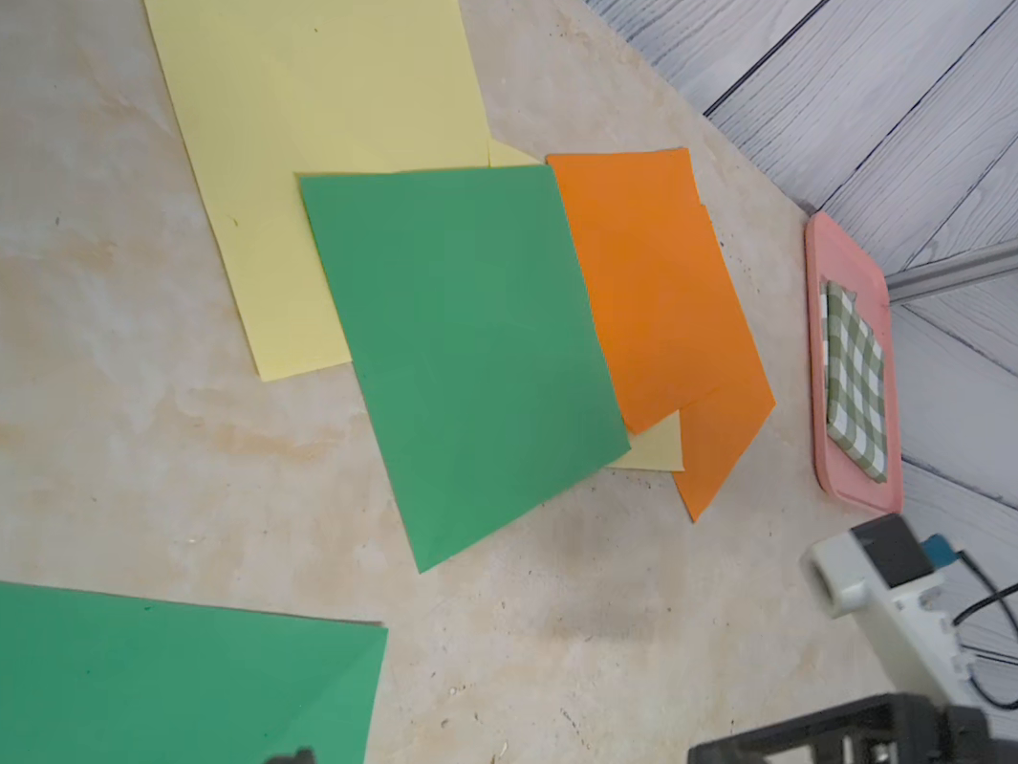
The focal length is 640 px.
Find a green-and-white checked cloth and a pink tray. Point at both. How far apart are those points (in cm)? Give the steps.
Green-and-white checked cloth: at (854, 349), depth ≈ 71.8 cm
Pink tray: at (834, 258), depth ≈ 73.2 cm
Difference across the image ≈ 9.9 cm
Depth difference = 73.2 − 71.8 = 1.4 cm
Total distance = √(difference across the image² + depth difference²) = √(9.9² + 1.4²) = 10.0 cm
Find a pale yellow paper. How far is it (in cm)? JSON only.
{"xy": [318, 67], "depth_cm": 32.4}
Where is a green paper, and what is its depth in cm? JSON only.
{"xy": [452, 270], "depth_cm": 36.5}
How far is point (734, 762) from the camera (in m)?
0.088
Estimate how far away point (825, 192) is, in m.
0.725
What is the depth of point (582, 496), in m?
0.411
